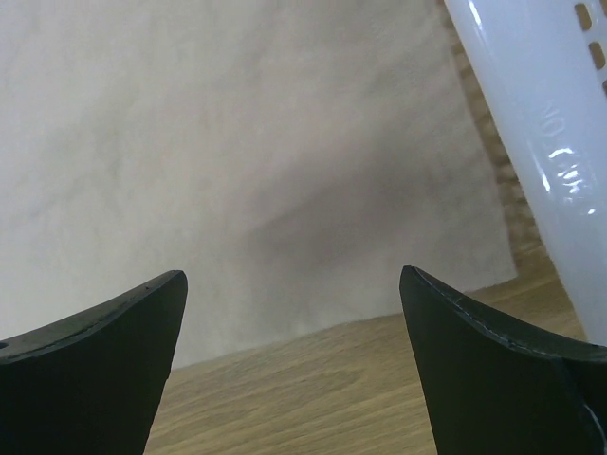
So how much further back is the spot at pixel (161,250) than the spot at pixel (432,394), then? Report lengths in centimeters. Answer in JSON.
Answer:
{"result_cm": 8.2}
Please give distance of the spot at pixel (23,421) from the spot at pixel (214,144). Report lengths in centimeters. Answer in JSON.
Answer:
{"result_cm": 13.8}
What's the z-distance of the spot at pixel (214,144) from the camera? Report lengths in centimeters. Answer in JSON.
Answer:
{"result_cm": 18.0}
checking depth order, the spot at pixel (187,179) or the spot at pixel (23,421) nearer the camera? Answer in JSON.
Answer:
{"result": "spot at pixel (23,421)"}
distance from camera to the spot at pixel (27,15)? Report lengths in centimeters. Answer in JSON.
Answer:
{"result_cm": 17.6}
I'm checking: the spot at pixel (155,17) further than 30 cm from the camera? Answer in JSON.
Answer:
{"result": false}
